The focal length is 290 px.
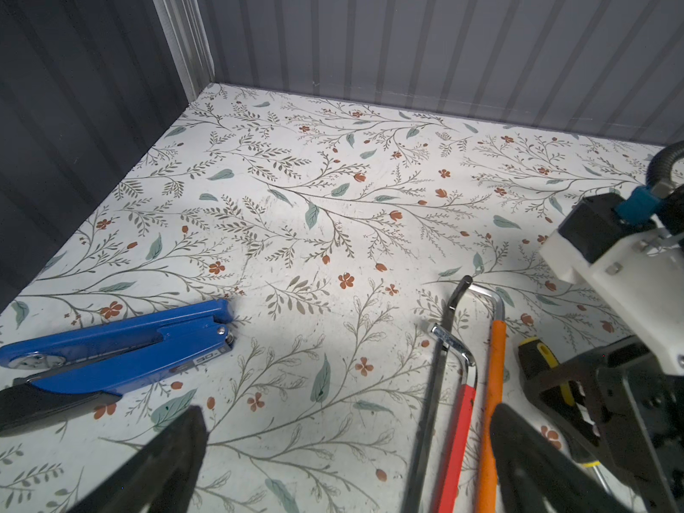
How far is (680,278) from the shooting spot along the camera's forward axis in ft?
0.429

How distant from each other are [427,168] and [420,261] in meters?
0.153

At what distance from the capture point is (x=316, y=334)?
0.253 m

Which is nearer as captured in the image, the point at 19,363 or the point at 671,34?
the point at 19,363

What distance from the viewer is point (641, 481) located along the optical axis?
13.8 centimetres

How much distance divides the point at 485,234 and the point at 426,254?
0.264ft

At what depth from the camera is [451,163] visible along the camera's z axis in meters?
0.403

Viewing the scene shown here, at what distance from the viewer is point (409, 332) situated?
25.8 centimetres

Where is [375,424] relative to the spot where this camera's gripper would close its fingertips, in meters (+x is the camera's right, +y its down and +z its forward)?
(0.025, 0.067, 0.121)

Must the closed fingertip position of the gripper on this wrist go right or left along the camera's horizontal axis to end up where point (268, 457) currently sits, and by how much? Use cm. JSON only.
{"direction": "left", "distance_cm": 5.2}

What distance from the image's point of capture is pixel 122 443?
0.203 meters

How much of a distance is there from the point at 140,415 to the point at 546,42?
2.101 feet

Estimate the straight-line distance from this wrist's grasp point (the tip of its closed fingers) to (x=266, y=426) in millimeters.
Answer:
146

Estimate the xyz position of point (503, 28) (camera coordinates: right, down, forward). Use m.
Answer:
(0.238, -0.313, 0.419)

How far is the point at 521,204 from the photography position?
36.2 centimetres

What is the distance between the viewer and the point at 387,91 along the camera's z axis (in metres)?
0.512

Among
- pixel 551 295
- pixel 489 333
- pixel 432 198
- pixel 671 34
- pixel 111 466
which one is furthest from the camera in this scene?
pixel 671 34

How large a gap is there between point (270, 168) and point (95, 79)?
231 mm

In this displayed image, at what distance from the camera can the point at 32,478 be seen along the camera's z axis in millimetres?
191

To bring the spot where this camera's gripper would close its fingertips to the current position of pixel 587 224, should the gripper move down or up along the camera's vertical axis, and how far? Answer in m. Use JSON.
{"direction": "up", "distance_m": 0.068}

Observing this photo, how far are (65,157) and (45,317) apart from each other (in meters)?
0.189

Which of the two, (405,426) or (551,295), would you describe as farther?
(551,295)

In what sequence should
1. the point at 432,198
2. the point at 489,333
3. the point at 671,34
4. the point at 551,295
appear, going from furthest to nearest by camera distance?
1. the point at 671,34
2. the point at 432,198
3. the point at 551,295
4. the point at 489,333

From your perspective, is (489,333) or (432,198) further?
(432,198)

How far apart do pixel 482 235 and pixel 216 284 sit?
0.290 meters

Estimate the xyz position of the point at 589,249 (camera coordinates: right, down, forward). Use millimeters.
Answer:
(143, -4, 163)

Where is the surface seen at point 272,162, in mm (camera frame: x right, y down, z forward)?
(-92, -117, 386)
